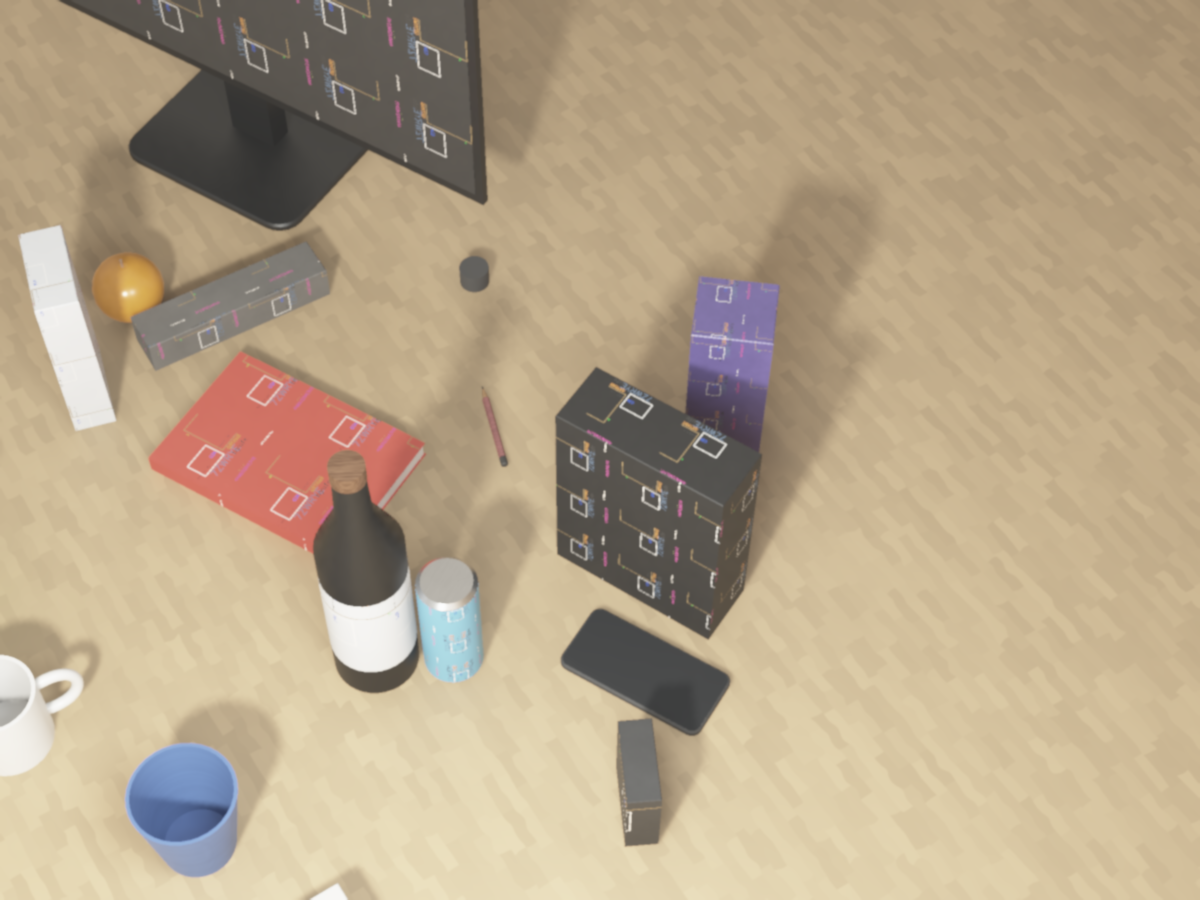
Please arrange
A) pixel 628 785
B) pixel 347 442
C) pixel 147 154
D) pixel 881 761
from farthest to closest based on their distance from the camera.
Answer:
pixel 147 154
pixel 347 442
pixel 881 761
pixel 628 785

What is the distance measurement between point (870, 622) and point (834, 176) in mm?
543

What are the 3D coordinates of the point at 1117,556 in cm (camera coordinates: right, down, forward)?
(48.0, 9.9, 188.4)

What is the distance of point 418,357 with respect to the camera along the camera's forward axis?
79.03 inches

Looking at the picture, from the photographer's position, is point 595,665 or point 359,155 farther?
point 359,155

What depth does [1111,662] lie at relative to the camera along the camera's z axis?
182.0 cm

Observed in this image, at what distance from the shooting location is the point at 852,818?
1731mm

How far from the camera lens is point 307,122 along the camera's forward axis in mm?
2174

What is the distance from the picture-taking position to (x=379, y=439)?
192.7cm

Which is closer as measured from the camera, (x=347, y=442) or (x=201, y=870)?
(x=201, y=870)

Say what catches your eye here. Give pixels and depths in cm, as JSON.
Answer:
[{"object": "bottle", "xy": [365, 583], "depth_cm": 164.2}, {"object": "cylinder", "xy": [474, 274], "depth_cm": 204.1}]

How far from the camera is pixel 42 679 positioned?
172.0 centimetres

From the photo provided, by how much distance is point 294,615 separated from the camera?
183.8cm

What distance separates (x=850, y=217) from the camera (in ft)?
6.95

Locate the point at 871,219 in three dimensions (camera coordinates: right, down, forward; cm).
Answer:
(28.3, -24.0, 211.7)

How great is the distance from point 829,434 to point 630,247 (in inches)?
11.88

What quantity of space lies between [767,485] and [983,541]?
0.21m

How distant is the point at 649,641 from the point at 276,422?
1.384ft
